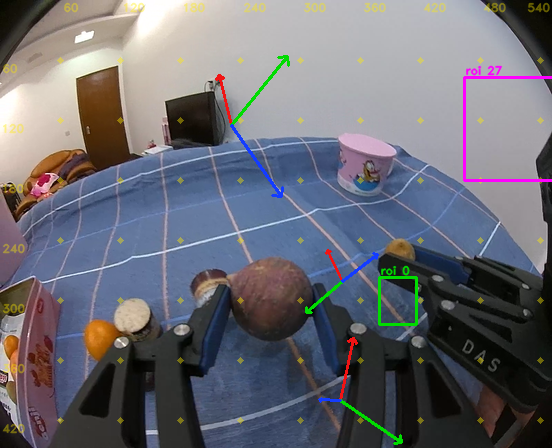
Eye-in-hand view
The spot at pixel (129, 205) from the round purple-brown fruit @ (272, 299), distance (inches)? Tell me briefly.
Roughly 12 inches.
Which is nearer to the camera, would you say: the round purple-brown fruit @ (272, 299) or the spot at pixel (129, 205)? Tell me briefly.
That's the round purple-brown fruit @ (272, 299).
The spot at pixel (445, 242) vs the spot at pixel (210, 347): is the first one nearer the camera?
no
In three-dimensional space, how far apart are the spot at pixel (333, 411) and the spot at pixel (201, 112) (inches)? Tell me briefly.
I get 68 inches.
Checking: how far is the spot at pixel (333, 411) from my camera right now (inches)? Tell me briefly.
The camera is 4 inches from the spot at pixel (333, 411).
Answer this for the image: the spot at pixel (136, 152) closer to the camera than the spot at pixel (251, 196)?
no
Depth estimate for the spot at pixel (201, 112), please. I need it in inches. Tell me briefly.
Close to 53 inches.
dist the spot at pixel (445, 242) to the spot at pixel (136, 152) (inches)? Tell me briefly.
I get 175 inches.
